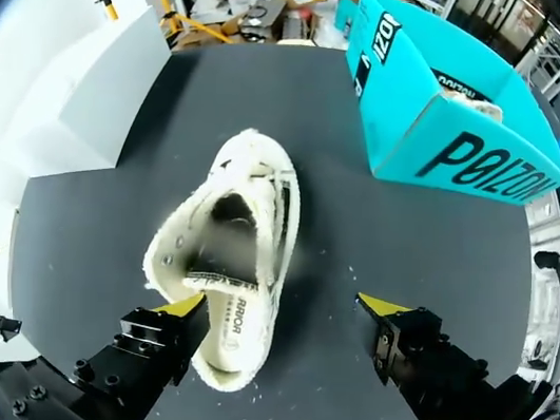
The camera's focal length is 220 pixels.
estimated 3D distance, the surface at (435, 186) to the surface at (283, 222): 0.223 m
the surface at (268, 234) depth estimate: 0.159 m
the surface at (135, 376) vs the surface at (176, 56) nearer camera: the surface at (135, 376)
